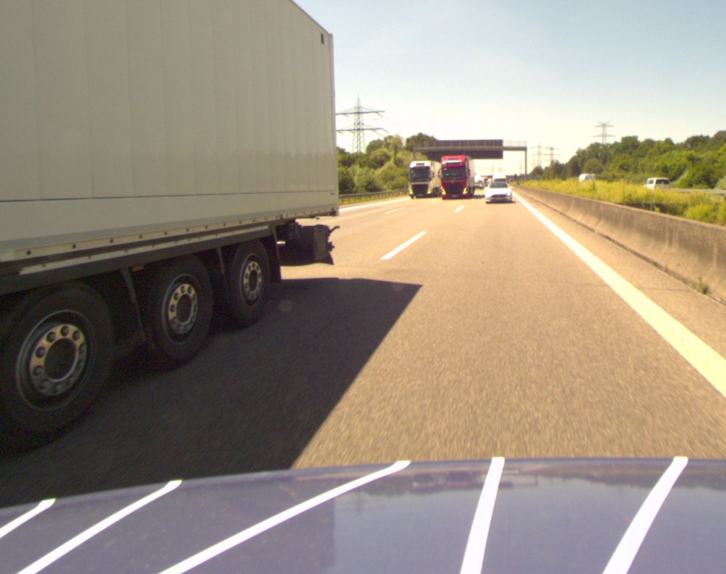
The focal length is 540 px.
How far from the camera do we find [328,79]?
8667mm

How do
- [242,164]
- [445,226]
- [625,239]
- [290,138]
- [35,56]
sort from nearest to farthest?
[35,56], [242,164], [290,138], [625,239], [445,226]

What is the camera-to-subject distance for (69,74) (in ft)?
12.6

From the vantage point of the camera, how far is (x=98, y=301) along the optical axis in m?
4.62

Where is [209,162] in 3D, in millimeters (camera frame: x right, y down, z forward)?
(-1388, -1188, 5437)

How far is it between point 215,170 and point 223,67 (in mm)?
1047

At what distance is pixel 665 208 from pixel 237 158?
1167cm

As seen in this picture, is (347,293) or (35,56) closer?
(35,56)

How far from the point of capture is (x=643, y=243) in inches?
365

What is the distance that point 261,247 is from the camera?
21.7 ft

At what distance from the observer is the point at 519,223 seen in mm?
19045

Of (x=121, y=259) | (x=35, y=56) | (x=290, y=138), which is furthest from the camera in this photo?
(x=290, y=138)

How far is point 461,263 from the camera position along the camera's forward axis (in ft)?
35.6

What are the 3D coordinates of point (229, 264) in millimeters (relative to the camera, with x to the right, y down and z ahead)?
(-1334, -275, 6269)

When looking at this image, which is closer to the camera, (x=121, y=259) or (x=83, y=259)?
(x=83, y=259)

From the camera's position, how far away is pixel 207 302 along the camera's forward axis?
5475mm

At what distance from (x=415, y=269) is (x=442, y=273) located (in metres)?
0.76

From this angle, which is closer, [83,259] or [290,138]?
[83,259]

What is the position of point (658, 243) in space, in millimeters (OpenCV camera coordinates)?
(5012, -640, 8400)

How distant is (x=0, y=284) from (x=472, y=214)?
22.7 metres

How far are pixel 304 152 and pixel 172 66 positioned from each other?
301 centimetres

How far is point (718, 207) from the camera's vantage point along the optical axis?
1253cm

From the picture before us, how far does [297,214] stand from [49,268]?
396 cm
